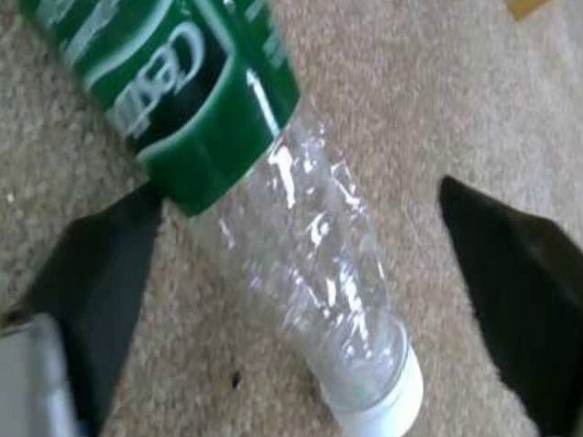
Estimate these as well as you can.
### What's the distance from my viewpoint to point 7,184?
about 4.9in

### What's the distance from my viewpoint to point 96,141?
about 5.7in

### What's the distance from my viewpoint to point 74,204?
about 5.4in

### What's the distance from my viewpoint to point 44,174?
about 5.2in

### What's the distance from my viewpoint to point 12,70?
about 5.2in

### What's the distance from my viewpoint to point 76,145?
about 5.6in

